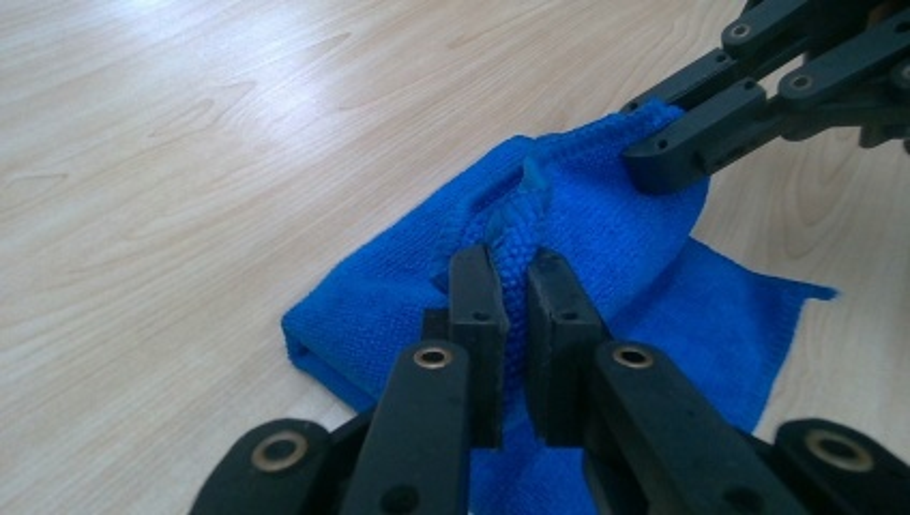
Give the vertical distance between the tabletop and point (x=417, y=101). Its height is 0.0 centimetres.
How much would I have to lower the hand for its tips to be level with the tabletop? I'd estimate 6.8 centimetres.
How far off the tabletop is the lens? The camera is at 16.3 centimetres.
